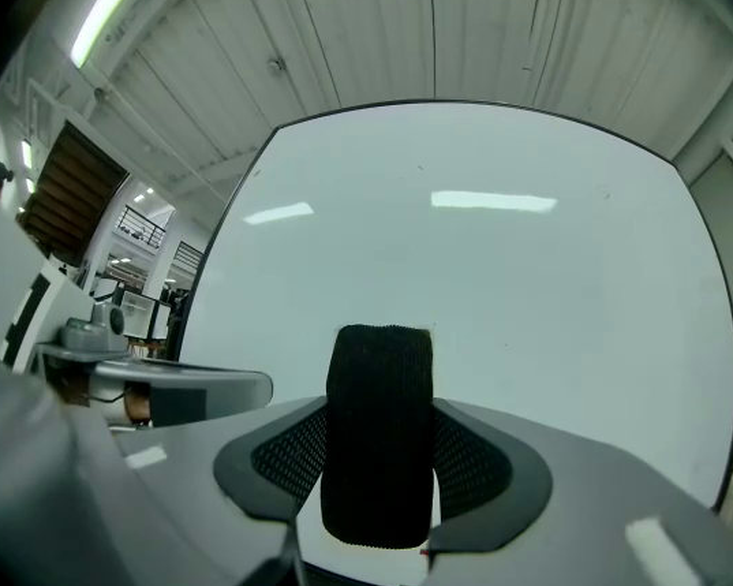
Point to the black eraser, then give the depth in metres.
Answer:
(377, 430), 0.082 metres

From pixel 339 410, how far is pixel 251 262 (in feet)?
1.00

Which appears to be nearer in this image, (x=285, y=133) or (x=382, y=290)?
(x=382, y=290)

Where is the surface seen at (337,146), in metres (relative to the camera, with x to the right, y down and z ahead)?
(-0.059, -0.280, 0.354)

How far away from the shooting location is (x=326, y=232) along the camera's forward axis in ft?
0.95

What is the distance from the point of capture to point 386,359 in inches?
3.76

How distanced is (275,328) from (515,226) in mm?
339

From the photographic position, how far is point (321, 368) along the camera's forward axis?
23.3 cm

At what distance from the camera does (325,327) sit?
24.6cm

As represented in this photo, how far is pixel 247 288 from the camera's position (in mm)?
302

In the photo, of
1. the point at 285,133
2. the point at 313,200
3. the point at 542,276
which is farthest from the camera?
the point at 285,133

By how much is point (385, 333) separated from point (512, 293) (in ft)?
0.58

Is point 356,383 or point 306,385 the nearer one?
point 356,383

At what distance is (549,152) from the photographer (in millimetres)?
230

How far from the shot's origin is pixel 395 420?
3.25 inches

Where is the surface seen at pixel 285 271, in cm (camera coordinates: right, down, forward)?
(-11.6, -3.2, 29.0)

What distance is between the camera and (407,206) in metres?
0.27

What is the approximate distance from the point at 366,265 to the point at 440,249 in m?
0.09
